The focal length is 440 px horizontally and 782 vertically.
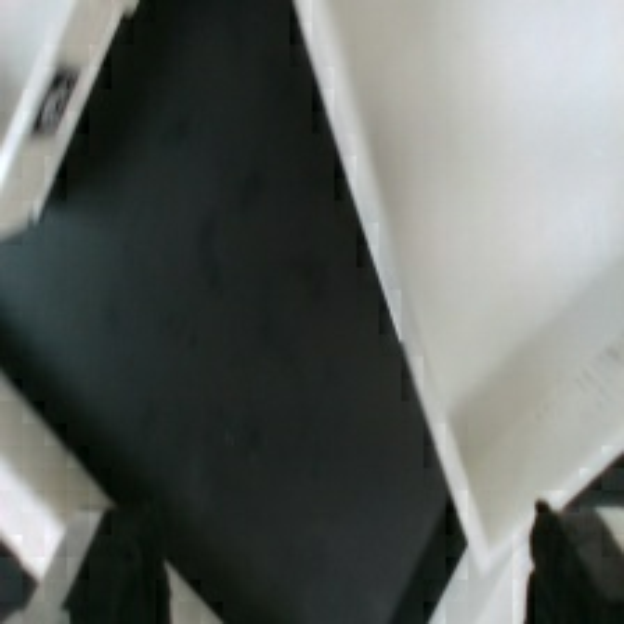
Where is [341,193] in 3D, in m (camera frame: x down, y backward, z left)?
(-0.033, -0.229, -0.013)

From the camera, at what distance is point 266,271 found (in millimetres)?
234

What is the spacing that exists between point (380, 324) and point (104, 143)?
152mm

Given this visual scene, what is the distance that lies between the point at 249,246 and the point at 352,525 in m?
0.109

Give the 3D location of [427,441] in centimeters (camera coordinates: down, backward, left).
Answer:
(4.3, -25.0, -6.3)

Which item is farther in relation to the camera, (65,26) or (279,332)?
(279,332)

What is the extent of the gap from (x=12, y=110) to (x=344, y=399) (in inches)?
7.47

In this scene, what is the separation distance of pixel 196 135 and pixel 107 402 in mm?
98

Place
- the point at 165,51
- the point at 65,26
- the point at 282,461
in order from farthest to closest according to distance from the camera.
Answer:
the point at 282,461, the point at 165,51, the point at 65,26

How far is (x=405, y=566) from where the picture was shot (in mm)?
261

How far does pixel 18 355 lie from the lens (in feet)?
0.785

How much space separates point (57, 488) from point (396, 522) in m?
0.184

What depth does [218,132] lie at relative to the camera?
224 mm

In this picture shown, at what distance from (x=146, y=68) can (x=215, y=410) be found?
106 millimetres

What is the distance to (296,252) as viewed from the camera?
233 mm

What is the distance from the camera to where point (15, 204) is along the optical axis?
0.208 metres

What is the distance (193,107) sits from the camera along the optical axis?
22.2cm

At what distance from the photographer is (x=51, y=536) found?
0.717 ft

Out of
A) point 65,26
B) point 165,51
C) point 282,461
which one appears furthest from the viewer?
point 282,461

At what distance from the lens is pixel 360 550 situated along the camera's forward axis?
25.9 cm

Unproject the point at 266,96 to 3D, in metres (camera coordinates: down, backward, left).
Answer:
(-0.060, -0.221, 0.025)

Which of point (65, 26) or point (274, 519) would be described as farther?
point (274, 519)
